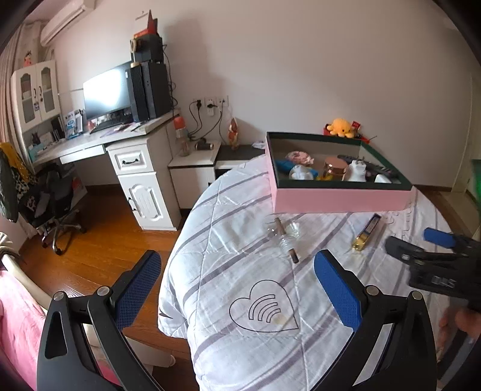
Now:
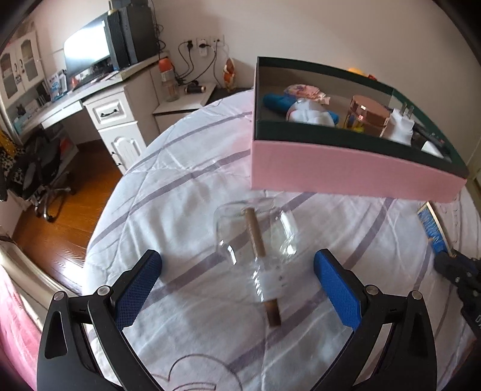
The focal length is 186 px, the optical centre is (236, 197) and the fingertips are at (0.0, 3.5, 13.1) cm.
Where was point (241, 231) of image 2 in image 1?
[274, 229]
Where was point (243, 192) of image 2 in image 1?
[271, 214]
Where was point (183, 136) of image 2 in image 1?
[229, 187]
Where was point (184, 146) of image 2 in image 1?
[232, 193]
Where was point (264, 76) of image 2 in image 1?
[273, 146]
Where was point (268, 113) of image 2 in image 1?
[280, 174]
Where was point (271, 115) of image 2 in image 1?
[282, 175]
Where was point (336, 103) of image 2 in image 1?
[318, 161]
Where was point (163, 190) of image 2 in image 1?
[229, 214]
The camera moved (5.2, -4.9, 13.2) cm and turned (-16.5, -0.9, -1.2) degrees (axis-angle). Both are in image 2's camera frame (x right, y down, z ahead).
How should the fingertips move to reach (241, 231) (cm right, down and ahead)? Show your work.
Same point in image 1: (274, 229)
Lens distortion: small
Corrected for the turn = (274, 229) rotated by (16.5, 0.9, 1.2) degrees = (277, 176)
Shift in y = 176 - 231 = -55 px
Pixels from centre = 176 - 197 = -21 px
Depth = (focal length * move down - pixels from centre * move ahead) / shift = (186 * (-4.9) - (-21) * 13.2) / (-55) = (-911.4 - (-277.2)) / (-55) = -634.2 / (-55) = 11.5 cm
Right of the camera = (x - centre x) * depth / focal length = (241 - 236) * 11.5 / 186 = 0.3 cm
Down from the camera = (y - centre y) * depth / focal length = (231 - 197) * 11.5 / 186 = 2.1 cm
Offset = (right, down, depth) - fingertips = (0.3, 2.1, 11.5) - (0.0, 3.5, 13.1) = (0.3, -1.4, -1.6) cm
Is that point where the fingertips would close? maybe
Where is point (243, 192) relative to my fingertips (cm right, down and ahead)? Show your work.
Same point in image 1: (271, 214)
Lens distortion: small
Corrected for the turn = (271, 214) rotated by (16.5, 0.9, 1.2) degrees = (275, 161)
Shift in x = 275 - 243 = 32 px
Pixels from centre = 275 - 236 = 39 px
Depth = (focal length * move right - pixels from centre * move ahead) / shift = (186 * 5.2 - 39 * 13.2) / 32 = (967.2 - 514.8) / 32 = 452.4 / 32 = 14.1 cm
Right of the camera = (x - centre x) * depth / focal length = (243 - 236) * 14.1 / 186 = 0.5 cm
Down from the camera = (y - centre y) * depth / focal length = (192 - 197) * 14.1 / 186 = -0.4 cm
Offset = (right, down, depth) - fingertips = (0.5, -0.4, 14.1) - (0.0, 3.5, 13.1) = (0.5, -3.9, 1.0) cm
Is that point where the fingertips would close? no
